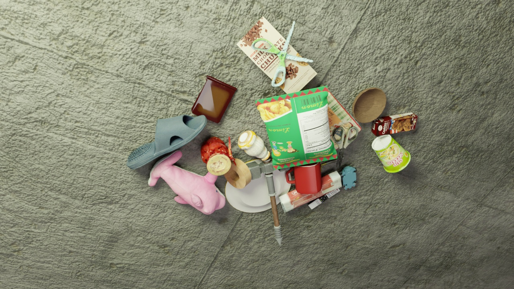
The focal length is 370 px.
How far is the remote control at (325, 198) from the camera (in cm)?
133.4
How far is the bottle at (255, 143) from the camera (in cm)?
111.3
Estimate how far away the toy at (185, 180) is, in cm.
110.6
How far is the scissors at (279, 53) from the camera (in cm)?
92.5
